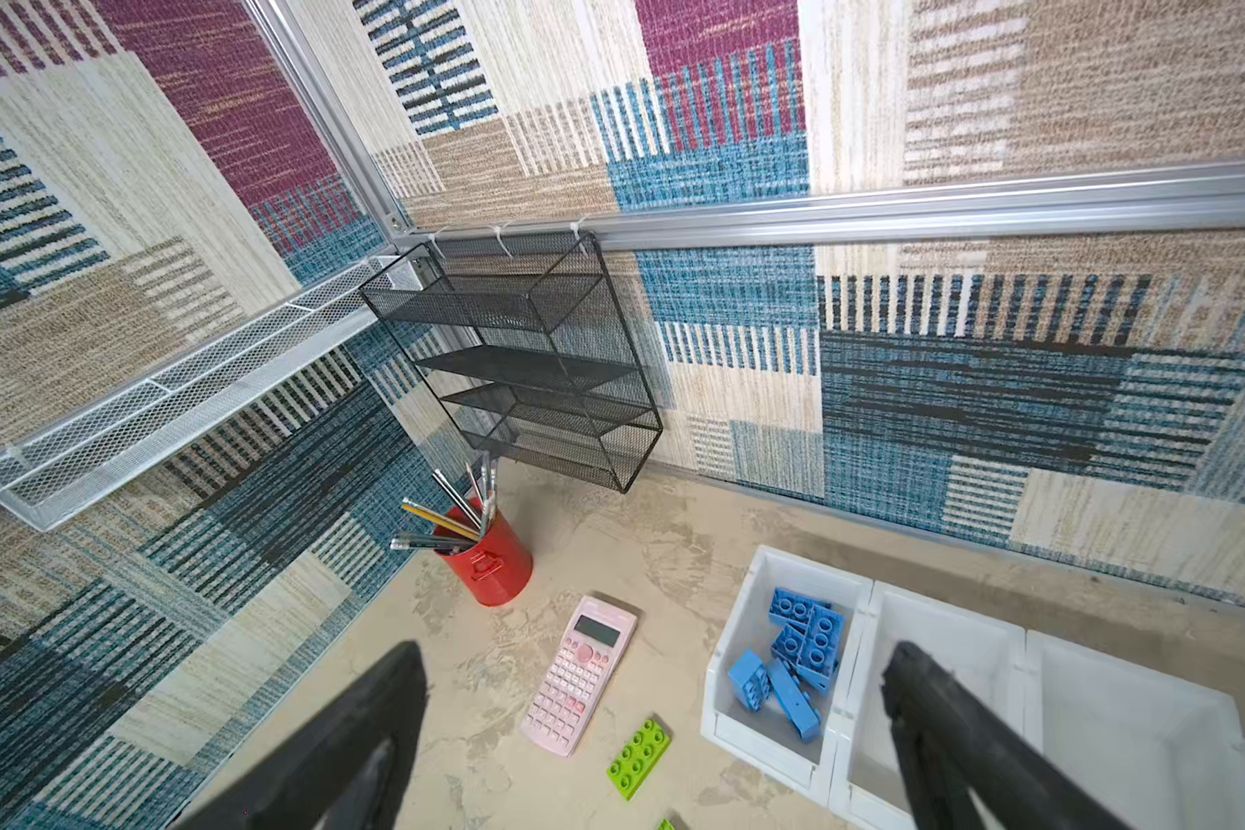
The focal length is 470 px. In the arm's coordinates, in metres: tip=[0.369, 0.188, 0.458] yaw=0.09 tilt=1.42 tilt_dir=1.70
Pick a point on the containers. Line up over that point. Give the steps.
Containers: at (761, 744)
Spot straight below the gripper: below the image
Offset right in the image ≈ 0.003 m
Offset up in the image ≈ 0.128 m
Image right, in the arm's axes = (cos(yaw), sin(yaw)) = (cos(0.09), sin(0.09)) = (0.996, 0.090)
Image up, in the arm's axes = (-sin(yaw), cos(yaw)) = (-0.090, 0.996)
Move = offset right * image right + offset up * image up = 0.003 * (0.996, 0.090) + 0.128 * (-0.090, 0.996) = (-0.009, 0.128) m
Target = tip + move = (0.369, 0.188) + (-0.009, 0.128) = (0.360, 0.316) m
Distance to move = sqrt((-0.009)^2 + 0.128^2) = 0.128 m
Lined up to begin with (within 0.02 m)? 0.128 >= 0.02, so no
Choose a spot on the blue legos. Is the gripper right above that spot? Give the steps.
Blue legos: at (797, 661)
Spot straight below the gripper: below the image
Offset right in the image ≈ 0.050 m
Offset up in the image ≈ 0.187 m
Image right, in the arm's axes = (cos(yaw), sin(yaw)) = (cos(0.09), sin(0.09)) = (0.996, 0.090)
Image up, in the arm's axes = (-sin(yaw), cos(yaw)) = (-0.090, 0.996)
Move = offset right * image right + offset up * image up = 0.050 * (0.996, 0.090) + 0.187 * (-0.090, 0.996) = (0.033, 0.191) m
Target = tip + move = (0.369, 0.188) + (0.033, 0.191) = (0.402, 0.379) m
Distance to move = sqrt(0.033^2 + 0.191^2) = 0.194 m
Lined up (within 0.02 m)? 0.194 >= 0.02, so no
